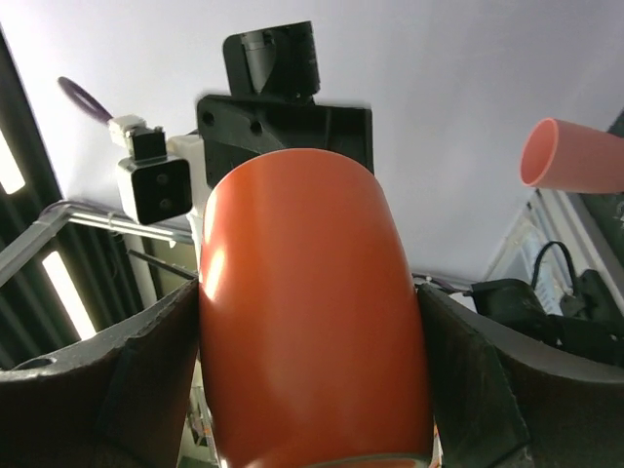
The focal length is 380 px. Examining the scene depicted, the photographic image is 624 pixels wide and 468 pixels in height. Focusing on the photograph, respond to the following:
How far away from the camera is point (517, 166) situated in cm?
61.5

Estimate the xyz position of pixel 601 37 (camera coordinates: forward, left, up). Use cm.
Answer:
(46.5, -35.1, 24.7)

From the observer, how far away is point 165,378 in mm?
101

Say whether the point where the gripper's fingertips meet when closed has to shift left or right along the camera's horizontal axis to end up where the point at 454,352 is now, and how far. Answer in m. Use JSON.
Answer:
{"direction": "right", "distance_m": 0.039}

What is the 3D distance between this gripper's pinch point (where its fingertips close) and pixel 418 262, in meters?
0.697

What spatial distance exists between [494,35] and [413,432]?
1.775ft

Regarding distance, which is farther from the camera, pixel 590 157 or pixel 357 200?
pixel 590 157

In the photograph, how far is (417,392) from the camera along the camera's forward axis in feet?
0.352

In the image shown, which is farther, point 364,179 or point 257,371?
point 364,179

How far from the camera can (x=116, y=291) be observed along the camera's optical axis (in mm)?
2925

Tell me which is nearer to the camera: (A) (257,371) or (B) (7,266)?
(A) (257,371)

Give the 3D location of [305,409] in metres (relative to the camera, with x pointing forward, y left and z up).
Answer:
(0.095, 0.003, -0.043)

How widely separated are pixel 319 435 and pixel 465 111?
1.896 ft

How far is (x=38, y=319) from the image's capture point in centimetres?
230.1

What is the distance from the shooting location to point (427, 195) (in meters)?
0.690

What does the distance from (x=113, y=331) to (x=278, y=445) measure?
0.161 feet

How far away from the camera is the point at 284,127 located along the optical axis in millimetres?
213

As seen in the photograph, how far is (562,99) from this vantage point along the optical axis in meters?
0.527

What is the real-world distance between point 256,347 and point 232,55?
0.256 meters

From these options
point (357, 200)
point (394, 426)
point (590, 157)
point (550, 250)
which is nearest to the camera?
point (394, 426)

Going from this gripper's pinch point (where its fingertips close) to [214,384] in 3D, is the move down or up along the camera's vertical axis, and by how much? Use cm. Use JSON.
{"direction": "down", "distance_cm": 2.2}

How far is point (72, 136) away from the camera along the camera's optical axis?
744mm

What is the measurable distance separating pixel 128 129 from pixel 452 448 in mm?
247

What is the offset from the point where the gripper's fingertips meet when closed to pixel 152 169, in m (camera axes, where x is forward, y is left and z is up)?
(0.094, 0.103, 0.064)

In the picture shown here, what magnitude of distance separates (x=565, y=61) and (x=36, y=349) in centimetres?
290.8

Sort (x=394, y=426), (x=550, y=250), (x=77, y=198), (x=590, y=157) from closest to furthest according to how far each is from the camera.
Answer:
(x=394, y=426), (x=590, y=157), (x=550, y=250), (x=77, y=198)

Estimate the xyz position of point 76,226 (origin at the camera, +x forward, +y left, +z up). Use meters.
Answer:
(2.450, 1.550, 0.074)
